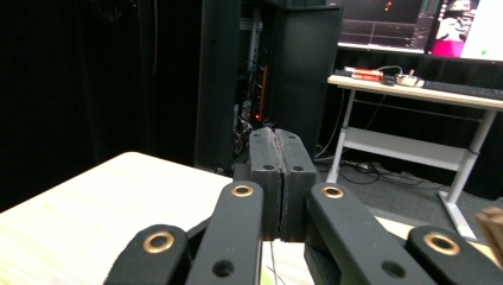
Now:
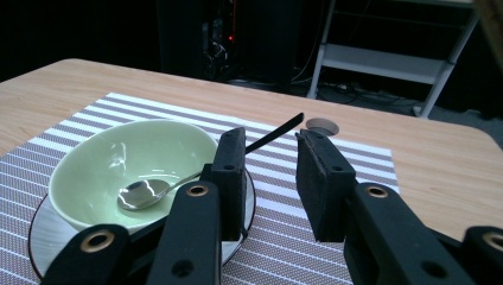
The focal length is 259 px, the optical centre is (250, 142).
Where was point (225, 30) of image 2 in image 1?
[253, 110]
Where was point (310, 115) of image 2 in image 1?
hidden
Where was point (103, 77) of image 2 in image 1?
[158, 173]
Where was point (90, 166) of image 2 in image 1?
out of view
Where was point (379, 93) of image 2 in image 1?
[401, 174]
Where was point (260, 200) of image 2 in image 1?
out of view
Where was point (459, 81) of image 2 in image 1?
[485, 168]
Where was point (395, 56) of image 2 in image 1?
[416, 142]
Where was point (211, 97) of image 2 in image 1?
hidden
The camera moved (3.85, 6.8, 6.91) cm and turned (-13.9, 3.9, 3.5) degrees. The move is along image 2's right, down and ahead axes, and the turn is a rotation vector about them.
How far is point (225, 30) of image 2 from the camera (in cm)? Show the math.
Same point in image 1: (253, 110)
Lens distortion: small
Corrected for the turn = (253, 110) rotated by (13.9, -3.9, -3.5) degrees = (231, 43)
Shift in y = 43 − 30 = 13 px
Pixels from centre = 43 − 142 = -99 px
Depth = (focal length × move down − pixels from centre × move ahead) / shift = (259 × 6.8 − (-99) × 6.91) / 13 = (1761.2 − (-684.09)) / 13 = 2445.29 / 13 = 188.1 cm
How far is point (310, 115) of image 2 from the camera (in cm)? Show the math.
Same point in image 1: hidden, so can't triangulate
Estimated depth ≈ 41.0 cm
